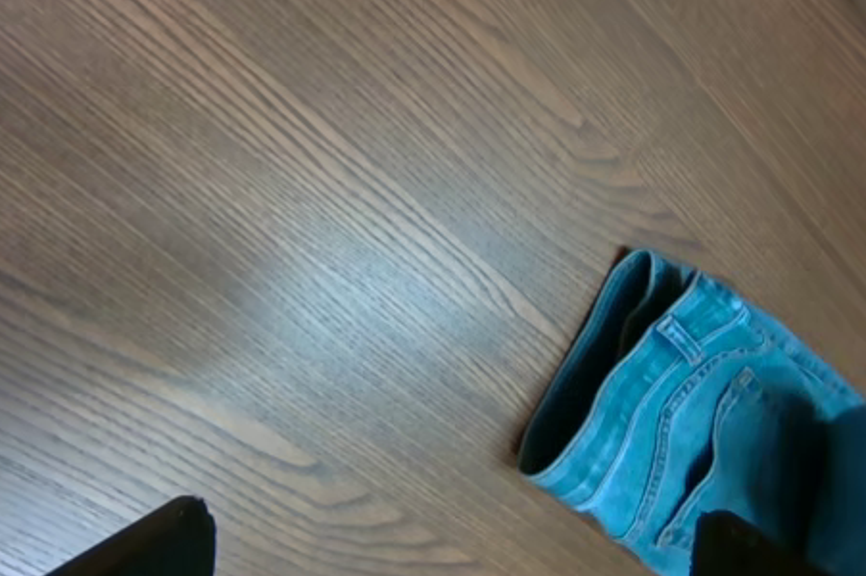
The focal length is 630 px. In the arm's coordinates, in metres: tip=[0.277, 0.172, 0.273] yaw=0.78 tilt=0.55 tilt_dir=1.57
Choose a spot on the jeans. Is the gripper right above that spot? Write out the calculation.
Jeans: at (696, 421)
Spot straight below the gripper: (259, 332)
Gap right in the image ~ 0.287 m
Gap up in the image ~ -0.070 m
Image right, in the arm's axes = (cos(yaw), sin(yaw)) = (cos(0.78), sin(0.78)) = (0.711, 0.703)
Image up, in the arm's axes = (-sin(yaw), cos(yaw)) = (-0.703, 0.711)
Move = gap right * image right + gap up * image up = 0.287 * (0.711, 0.703) + (-0.070) * (-0.703, 0.711) = (0.253, 0.152) m
Goal = tip + move = (0.277, 0.172) + (0.253, 0.152) = (0.530, 0.324) m
Length of the move = sqrt(0.253**2 + 0.152**2) = 0.295 m
Lined up (within 0.02 m)? 0.295 >= 0.02, so no
